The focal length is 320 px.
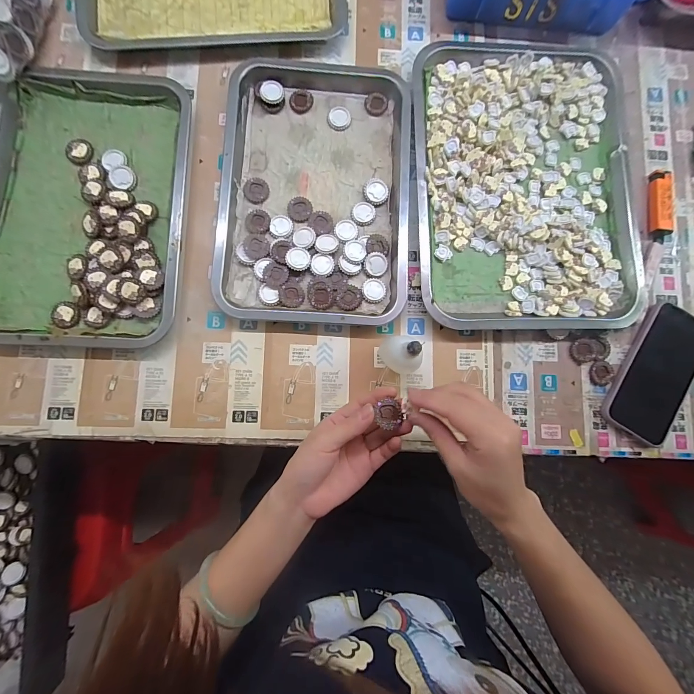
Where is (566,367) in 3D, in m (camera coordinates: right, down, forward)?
(0.258, 0.024, 0.378)

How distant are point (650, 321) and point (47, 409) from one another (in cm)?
68.5

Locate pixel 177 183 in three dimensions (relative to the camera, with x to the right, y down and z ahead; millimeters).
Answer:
(-188, -181, 356)

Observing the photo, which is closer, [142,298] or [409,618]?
[409,618]

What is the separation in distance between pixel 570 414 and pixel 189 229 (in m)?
0.490

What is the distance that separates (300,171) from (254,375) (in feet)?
0.815

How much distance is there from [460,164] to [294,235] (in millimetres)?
210

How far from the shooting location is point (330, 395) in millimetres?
357

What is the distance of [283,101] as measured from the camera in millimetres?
388

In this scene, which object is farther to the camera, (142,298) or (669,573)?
(669,573)

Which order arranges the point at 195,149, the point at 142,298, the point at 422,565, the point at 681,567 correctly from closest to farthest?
the point at 142,298, the point at 195,149, the point at 422,565, the point at 681,567

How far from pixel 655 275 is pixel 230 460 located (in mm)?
1047

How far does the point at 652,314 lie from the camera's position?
38.2 centimetres

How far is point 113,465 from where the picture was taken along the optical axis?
2.019 feet

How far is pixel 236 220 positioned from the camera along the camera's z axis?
0.368m

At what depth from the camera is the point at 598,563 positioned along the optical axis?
1.075 m

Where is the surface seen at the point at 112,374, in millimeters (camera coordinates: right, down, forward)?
(-253, 30, 348)

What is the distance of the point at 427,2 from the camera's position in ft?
1.382

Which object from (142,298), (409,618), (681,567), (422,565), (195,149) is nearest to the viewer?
(409,618)

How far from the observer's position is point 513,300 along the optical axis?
37.7cm

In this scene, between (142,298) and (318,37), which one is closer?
(142,298)

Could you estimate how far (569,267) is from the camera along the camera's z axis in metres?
0.376

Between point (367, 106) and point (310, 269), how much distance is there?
8.80 inches
